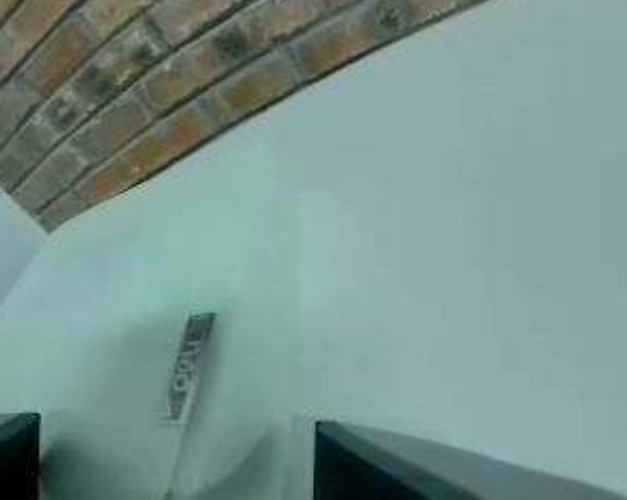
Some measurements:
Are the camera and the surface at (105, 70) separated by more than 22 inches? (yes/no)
No.

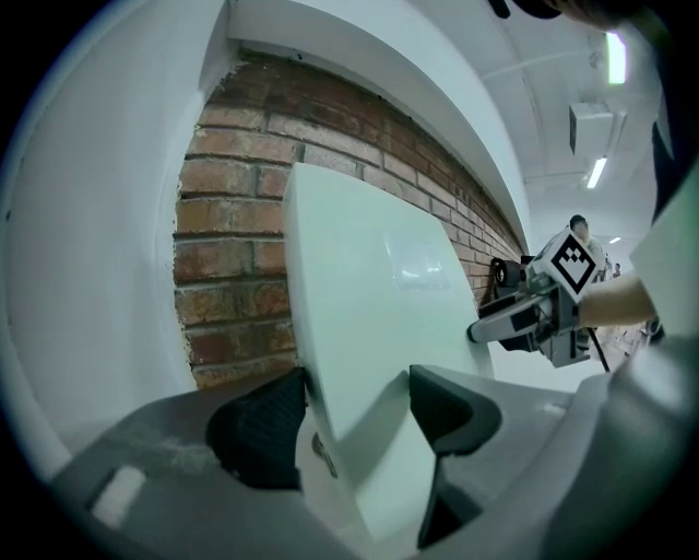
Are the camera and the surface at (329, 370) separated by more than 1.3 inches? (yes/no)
Yes.

